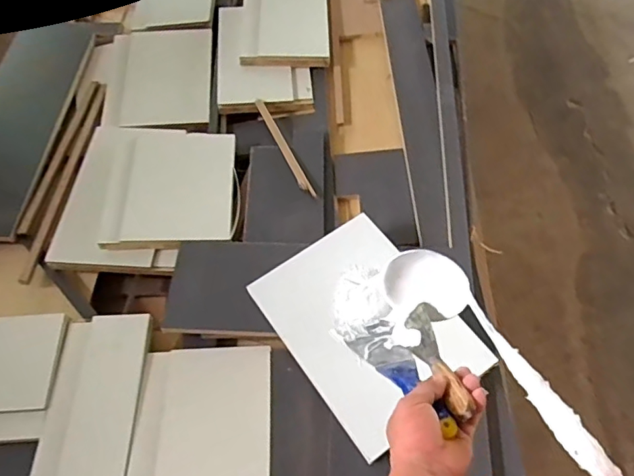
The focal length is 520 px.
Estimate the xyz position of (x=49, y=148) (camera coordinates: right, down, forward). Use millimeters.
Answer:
(-652, -218, 1273)

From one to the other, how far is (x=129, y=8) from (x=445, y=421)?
153.4 cm

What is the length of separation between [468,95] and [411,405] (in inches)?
62.31

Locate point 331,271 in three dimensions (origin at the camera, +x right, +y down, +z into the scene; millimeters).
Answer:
(27, 61, 940)

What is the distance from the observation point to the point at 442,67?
1.257 metres

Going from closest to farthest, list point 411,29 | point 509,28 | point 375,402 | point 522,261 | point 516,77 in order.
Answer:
point 375,402
point 411,29
point 522,261
point 516,77
point 509,28

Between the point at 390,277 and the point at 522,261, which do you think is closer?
the point at 390,277

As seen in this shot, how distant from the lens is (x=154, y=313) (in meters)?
1.043

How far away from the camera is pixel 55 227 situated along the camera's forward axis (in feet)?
3.662

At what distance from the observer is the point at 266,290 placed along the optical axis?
91.2cm

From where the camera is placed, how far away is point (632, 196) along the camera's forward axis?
1658 mm

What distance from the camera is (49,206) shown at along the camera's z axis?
3.777 feet

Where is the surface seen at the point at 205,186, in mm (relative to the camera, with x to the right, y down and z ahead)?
(-242, -111, 1138)

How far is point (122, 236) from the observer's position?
1.065 m

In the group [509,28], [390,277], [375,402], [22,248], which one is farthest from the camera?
[509,28]

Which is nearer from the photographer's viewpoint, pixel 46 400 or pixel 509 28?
pixel 46 400

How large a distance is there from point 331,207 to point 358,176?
0.109 metres

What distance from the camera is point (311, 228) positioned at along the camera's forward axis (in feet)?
3.464

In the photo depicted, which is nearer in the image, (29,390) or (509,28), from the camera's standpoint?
(29,390)

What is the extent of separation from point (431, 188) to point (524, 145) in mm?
874

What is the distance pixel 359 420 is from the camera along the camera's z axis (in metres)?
0.827

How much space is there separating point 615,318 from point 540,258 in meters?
0.262

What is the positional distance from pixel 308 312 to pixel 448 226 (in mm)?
337
